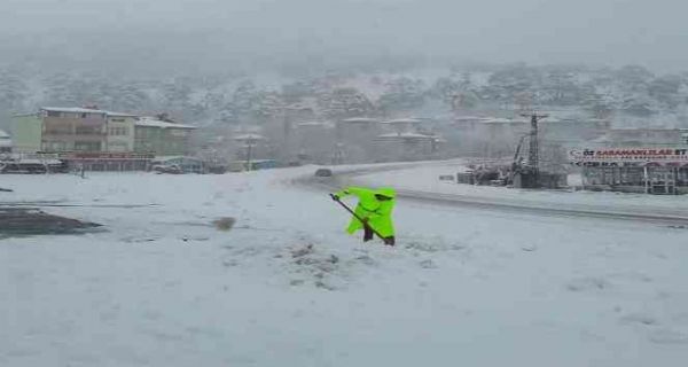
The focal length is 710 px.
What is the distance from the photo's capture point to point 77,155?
66562mm

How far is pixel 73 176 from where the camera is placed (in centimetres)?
4975

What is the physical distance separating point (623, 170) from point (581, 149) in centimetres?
311

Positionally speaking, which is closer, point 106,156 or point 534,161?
point 534,161

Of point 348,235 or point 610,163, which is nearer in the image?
point 348,235

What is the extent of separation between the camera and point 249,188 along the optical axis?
37594 millimetres

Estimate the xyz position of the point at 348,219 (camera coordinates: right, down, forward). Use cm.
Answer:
(11, 100, 1959)

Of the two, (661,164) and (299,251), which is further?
(661,164)

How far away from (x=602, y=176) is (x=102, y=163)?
45286mm

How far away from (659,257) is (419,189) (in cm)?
3171

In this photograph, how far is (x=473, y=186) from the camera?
50625mm

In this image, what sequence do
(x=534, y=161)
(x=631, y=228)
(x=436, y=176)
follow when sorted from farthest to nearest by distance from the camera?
(x=436, y=176) > (x=534, y=161) > (x=631, y=228)

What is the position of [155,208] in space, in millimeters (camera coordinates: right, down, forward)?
(-5966, 780, 22453)

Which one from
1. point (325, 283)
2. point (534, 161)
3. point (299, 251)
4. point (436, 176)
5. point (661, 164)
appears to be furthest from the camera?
point (436, 176)

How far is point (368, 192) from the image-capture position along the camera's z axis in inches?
531

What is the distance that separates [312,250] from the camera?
11195mm

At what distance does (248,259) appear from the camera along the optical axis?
35.0 feet

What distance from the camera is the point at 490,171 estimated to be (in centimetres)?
5919

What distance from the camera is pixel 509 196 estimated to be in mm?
39312

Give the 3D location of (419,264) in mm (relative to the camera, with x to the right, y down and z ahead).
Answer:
(1176, 1266, 11117)

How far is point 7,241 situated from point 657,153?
139 feet

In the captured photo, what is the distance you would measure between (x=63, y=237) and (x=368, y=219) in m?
5.60

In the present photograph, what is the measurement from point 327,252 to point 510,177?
45.3 metres
